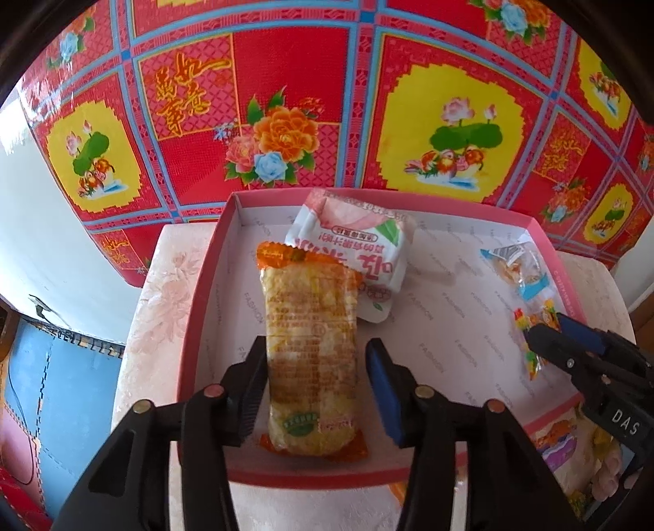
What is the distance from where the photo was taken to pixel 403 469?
0.260ft

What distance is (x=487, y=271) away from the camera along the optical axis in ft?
0.557

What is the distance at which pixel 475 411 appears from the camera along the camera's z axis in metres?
0.062

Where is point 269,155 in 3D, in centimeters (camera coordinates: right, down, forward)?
(-3.2, -8.2, 15.2)

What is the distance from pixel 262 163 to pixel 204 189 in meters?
0.052

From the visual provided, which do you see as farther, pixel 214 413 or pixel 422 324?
pixel 422 324

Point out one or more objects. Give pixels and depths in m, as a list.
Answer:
- long orange rice-cracker pack (311, 355): 0.100 m
- white-pink packet (356, 253): 0.137 m
- red patterned cloth (327, 82): 0.111 m
- pink-rimmed box (204, 286): 0.127 m

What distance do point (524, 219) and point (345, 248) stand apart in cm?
19.1

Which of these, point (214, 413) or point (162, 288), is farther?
point (162, 288)

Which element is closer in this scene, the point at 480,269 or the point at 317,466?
the point at 317,466

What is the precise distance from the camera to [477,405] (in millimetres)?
114

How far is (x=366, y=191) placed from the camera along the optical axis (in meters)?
0.169

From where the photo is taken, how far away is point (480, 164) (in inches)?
5.71

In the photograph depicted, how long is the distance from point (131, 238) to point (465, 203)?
317mm

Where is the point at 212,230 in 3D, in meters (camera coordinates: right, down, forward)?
(-0.084, -0.039, 0.188)

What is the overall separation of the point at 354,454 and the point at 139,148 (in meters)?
0.238

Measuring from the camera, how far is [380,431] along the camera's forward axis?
109 mm

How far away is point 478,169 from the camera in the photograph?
0.148 meters
